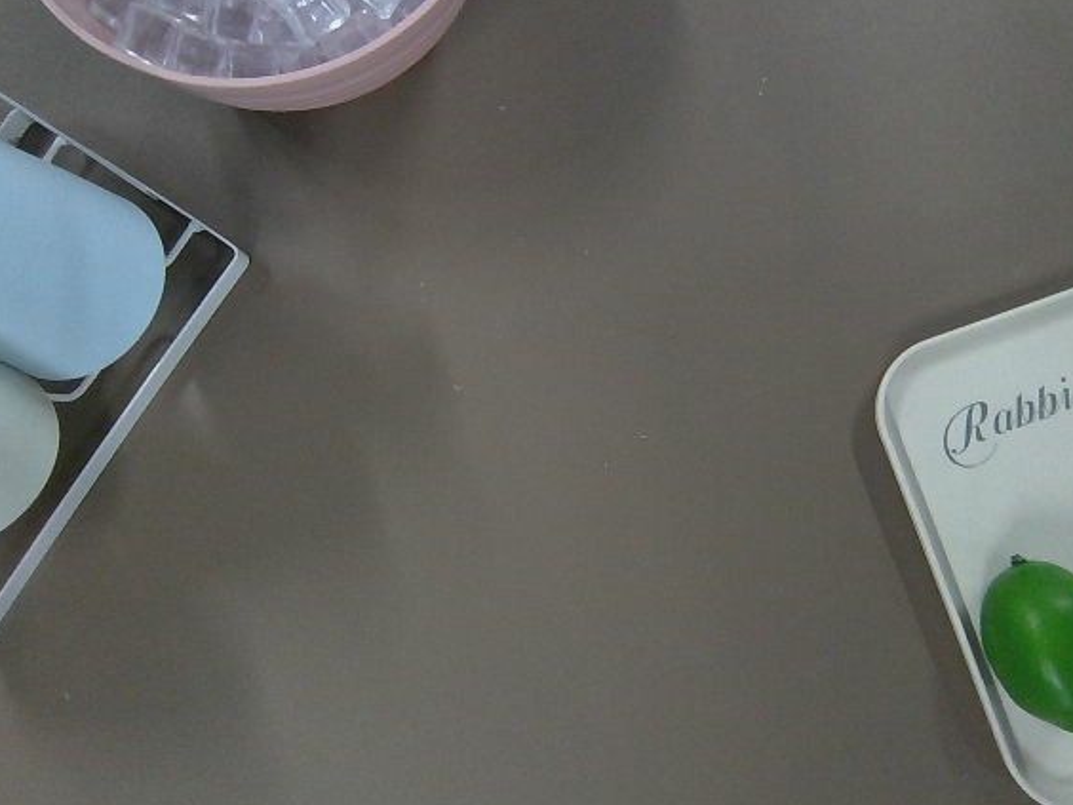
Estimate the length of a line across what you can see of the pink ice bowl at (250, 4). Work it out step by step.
Actual span: about 14.8 cm
Opposite edges: (59, 19), (453, 19)
Apparent span = 453 - 59 = 394 px
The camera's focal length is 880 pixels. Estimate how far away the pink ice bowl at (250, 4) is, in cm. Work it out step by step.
Distance from the camera = focal length * actual span / apparent span = 880 * 14.8 / 394 = 33.1 cm
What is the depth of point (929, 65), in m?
0.433
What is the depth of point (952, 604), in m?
0.397
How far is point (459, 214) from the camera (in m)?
0.423
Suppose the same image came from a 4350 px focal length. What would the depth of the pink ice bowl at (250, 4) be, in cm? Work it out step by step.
Distance from the camera = focal length * actual span / apparent span = 4350 * 14.8 / 394 = 163.4 cm
